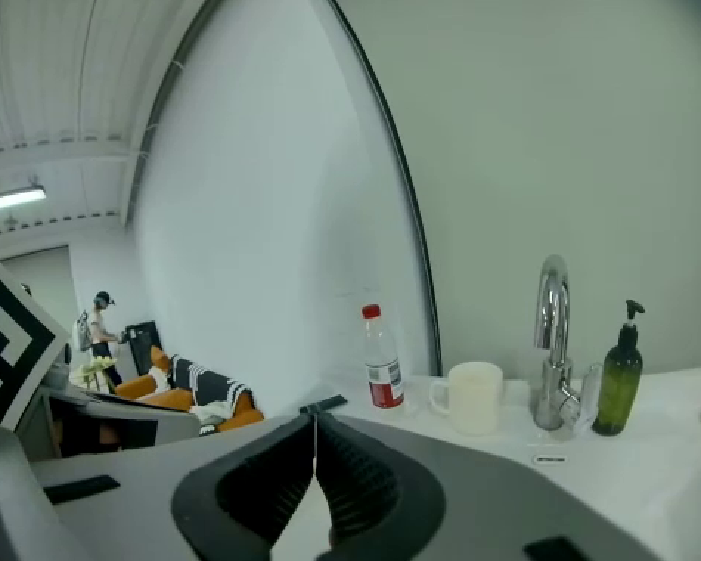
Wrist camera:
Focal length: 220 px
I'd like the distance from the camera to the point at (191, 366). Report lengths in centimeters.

142.1

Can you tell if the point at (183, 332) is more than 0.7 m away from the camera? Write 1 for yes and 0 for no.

1

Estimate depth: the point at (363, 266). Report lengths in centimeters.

50.3

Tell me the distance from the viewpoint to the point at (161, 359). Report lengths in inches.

65.9

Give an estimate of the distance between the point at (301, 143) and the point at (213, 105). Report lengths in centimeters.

72.7

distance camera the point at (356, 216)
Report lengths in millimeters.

496

